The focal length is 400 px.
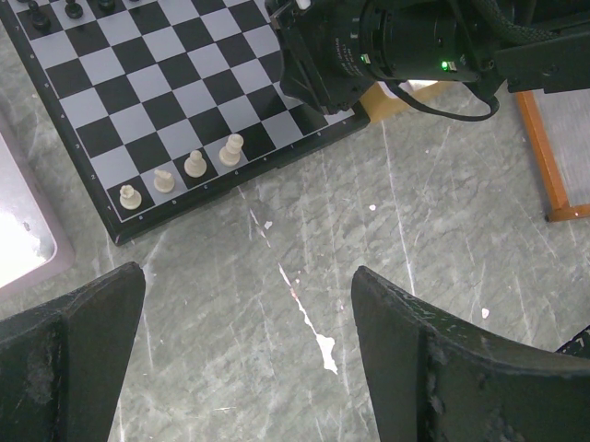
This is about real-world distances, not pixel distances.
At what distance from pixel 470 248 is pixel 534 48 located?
287 millimetres

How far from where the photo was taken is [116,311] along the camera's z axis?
0.116m

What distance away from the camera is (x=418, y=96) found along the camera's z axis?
0.433 m

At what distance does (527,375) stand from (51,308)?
9.8cm

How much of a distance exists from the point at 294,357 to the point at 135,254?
0.563 feet

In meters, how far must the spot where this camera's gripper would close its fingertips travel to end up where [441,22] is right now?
0.169

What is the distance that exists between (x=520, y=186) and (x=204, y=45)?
1.263ft

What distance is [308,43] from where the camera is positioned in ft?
0.921

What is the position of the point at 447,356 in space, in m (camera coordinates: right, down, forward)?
(0.028, 0.025, 0.075)

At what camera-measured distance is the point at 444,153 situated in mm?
461

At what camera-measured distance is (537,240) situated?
18.38 inches

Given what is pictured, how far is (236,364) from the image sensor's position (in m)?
0.347

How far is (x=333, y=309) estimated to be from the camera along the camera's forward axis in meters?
0.383

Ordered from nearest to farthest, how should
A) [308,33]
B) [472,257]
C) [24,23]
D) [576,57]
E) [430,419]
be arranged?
[430,419]
[576,57]
[308,33]
[24,23]
[472,257]

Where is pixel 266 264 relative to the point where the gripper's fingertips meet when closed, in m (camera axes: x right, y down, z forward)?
(-0.009, 0.023, 0.227)

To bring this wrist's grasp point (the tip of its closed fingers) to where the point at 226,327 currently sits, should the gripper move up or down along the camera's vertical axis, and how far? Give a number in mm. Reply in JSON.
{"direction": "down", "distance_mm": 77}

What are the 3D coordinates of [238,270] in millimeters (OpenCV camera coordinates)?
(-53, 46, 367)

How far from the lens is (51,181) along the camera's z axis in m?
0.338

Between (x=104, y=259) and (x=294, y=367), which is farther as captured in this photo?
(x=294, y=367)

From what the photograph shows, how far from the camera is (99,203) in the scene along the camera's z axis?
331 millimetres

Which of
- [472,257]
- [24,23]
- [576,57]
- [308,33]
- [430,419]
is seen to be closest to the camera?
[430,419]

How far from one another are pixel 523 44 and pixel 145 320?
0.322 meters

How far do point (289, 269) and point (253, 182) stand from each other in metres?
0.091

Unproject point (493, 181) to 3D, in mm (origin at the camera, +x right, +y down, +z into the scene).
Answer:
(224, -44, 470)

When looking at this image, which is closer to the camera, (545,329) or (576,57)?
(576,57)

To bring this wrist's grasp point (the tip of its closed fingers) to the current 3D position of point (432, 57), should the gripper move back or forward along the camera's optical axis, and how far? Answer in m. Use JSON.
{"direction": "forward", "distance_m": 0.079}

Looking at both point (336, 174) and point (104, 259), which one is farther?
point (336, 174)
